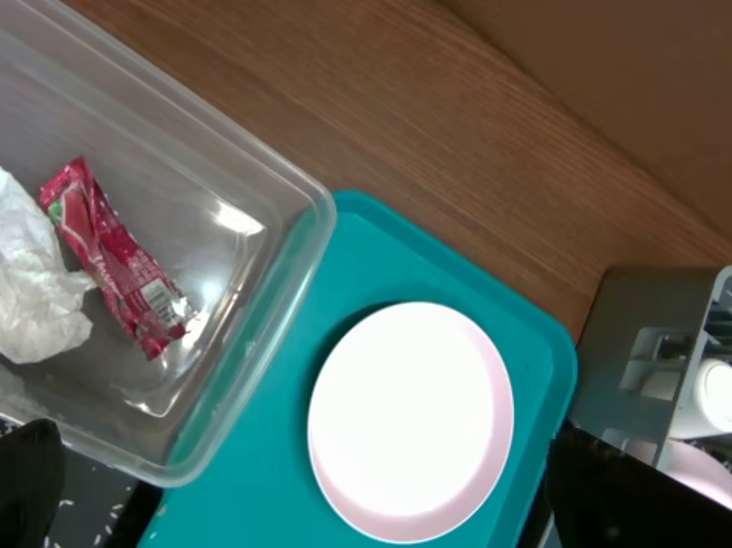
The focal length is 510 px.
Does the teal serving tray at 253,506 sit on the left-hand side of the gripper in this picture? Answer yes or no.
yes

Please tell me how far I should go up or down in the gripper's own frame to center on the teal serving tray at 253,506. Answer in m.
down 0.246 meters

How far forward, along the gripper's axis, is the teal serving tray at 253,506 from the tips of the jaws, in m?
approximately 0.184 meters

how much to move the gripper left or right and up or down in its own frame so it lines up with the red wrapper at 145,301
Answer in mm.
left 104 millimeters and down 87 millimeters

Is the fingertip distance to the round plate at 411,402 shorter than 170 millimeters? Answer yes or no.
no

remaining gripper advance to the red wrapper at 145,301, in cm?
approximately 20.8 centimeters

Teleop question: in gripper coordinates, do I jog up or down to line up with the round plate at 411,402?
down

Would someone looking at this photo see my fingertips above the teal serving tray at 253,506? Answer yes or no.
yes

